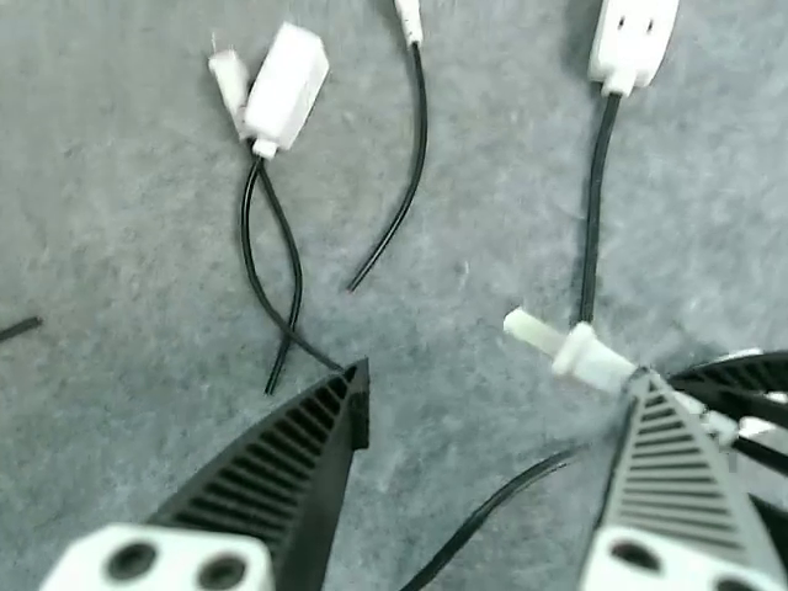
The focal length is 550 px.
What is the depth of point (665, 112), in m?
0.246
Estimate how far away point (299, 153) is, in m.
0.271
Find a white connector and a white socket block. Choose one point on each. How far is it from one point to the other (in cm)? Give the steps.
White connector: at (635, 27), depth ≈ 23.6 cm
White socket block: at (293, 70), depth ≈ 24.7 cm
Offset across the image ≈ 14.7 cm
Depth offset = 24.7 - 23.6 = 1.1 cm
Straight-line distance = sqrt(offset across the image^2 + depth offset^2) = sqrt(14.7^2 + 1.1^2) = 14.7 cm
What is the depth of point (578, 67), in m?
0.257
